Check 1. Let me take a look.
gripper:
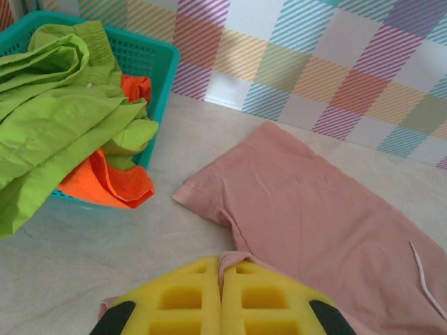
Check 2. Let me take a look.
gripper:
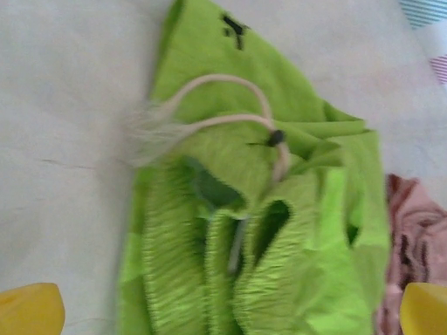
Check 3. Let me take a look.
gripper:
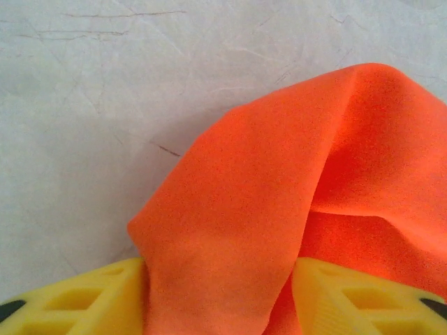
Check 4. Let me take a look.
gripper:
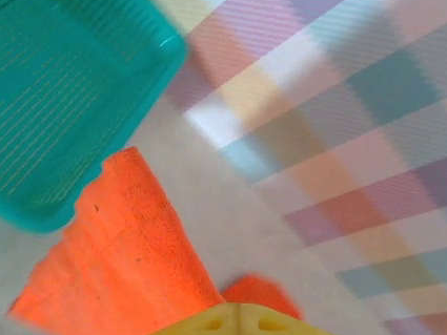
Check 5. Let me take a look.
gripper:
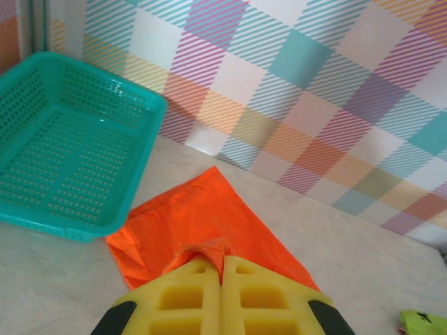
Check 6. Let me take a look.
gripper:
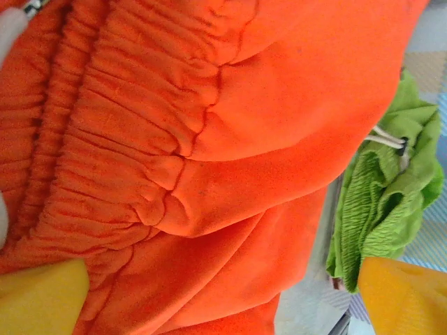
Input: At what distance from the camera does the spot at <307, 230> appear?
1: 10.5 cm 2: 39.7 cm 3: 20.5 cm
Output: 3
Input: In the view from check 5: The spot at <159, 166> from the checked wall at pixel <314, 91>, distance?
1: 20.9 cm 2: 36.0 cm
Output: 2
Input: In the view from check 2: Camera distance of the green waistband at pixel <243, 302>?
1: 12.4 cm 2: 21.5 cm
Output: 2
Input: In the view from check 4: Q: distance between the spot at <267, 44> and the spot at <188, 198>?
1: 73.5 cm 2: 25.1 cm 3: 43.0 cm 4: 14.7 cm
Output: 2
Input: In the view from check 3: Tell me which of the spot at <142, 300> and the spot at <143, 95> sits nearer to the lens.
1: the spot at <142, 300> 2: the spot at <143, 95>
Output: 1
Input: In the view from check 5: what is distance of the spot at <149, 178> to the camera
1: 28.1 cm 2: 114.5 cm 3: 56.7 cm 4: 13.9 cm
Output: 3
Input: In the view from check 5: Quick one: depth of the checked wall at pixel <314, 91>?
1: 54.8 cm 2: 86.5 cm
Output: 1
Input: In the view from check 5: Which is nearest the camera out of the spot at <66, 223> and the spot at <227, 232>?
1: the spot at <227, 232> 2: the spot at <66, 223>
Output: 2
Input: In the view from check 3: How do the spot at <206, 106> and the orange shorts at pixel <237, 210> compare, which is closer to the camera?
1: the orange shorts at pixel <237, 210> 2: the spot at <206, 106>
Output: 1
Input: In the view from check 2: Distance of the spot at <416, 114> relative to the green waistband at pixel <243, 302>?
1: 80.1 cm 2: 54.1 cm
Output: 2
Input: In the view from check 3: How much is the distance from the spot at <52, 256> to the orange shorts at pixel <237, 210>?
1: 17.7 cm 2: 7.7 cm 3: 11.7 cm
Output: 2
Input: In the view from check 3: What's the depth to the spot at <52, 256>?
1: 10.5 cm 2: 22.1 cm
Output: 1
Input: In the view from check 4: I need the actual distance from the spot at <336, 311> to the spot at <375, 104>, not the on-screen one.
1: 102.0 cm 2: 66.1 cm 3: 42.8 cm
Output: 3
